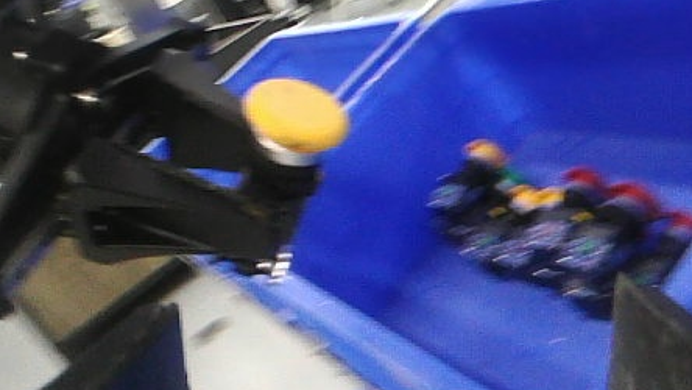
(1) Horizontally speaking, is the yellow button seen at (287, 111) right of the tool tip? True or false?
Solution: false
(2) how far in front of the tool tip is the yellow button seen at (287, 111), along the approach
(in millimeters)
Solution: 164 mm
